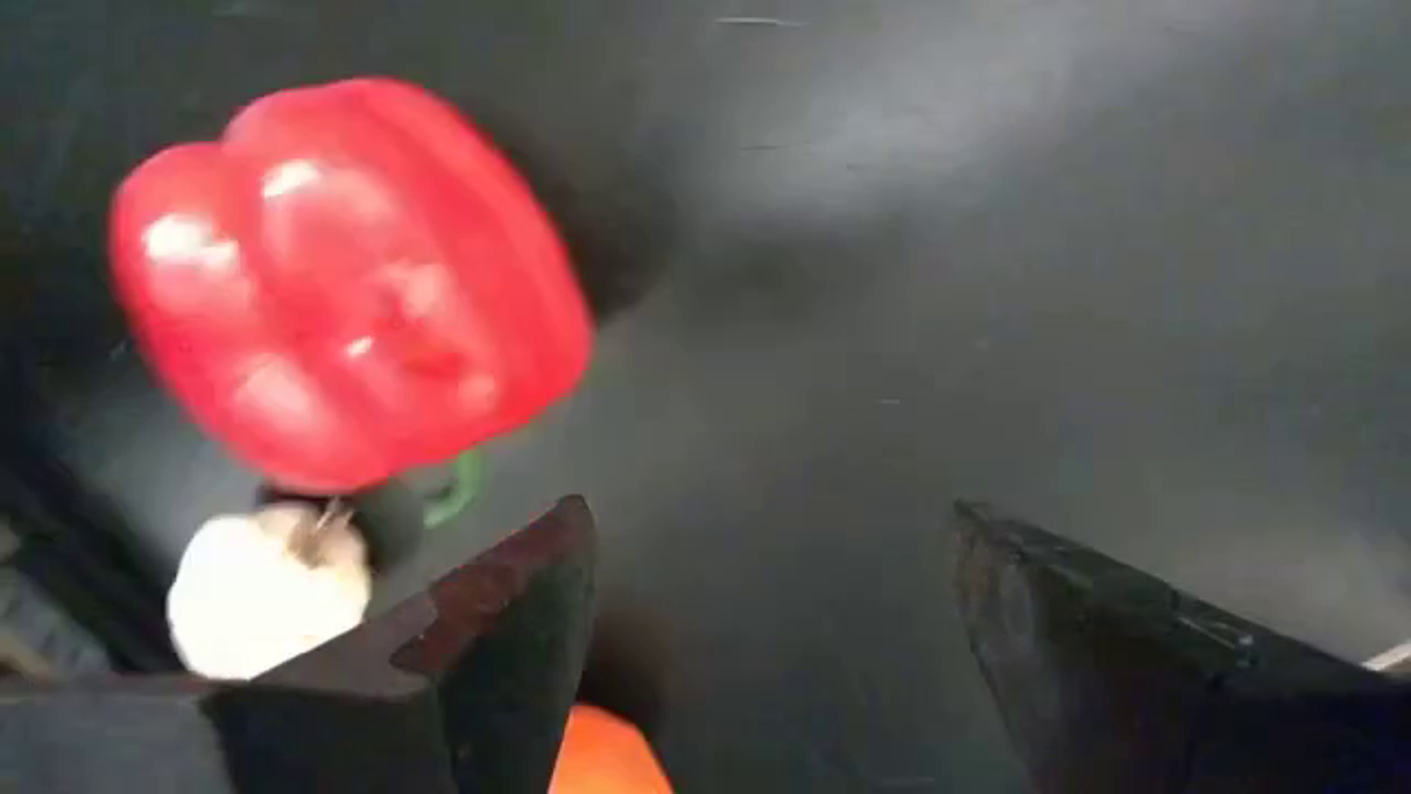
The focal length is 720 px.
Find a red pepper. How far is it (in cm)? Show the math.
Pixel: (356, 274)
Edges: (158, 378), (529, 192)
Size in the image = √((529 - 158)² + (378 - 192)²) = 415 px
Physical size ≈ 7.9 cm
Depth = focal length × physical size / size in the image = 720 × 7.9 / 415 = 13.7 cm
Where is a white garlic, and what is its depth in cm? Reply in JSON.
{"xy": [267, 594], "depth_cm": 18.0}
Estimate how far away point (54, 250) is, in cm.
18.2
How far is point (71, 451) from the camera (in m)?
0.20
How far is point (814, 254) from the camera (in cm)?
19.7
